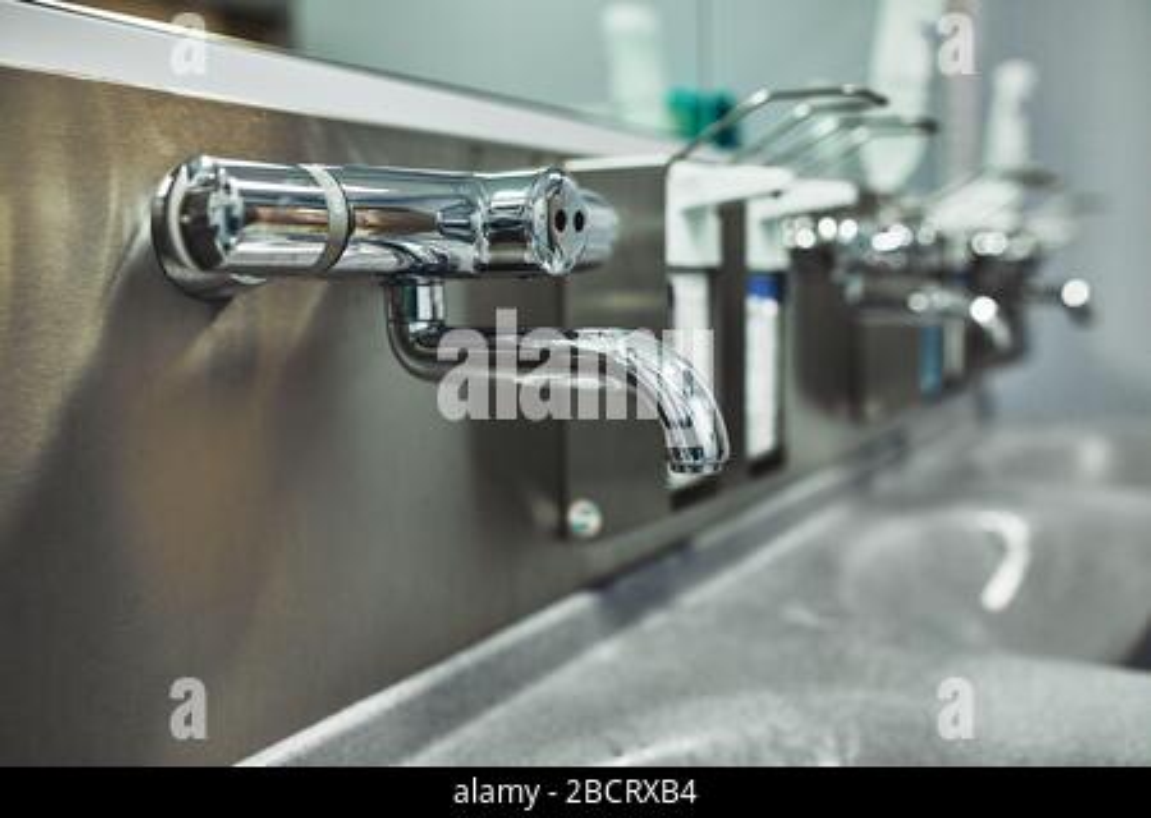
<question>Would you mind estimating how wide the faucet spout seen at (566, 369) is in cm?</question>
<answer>2.7 centimeters.</answer>
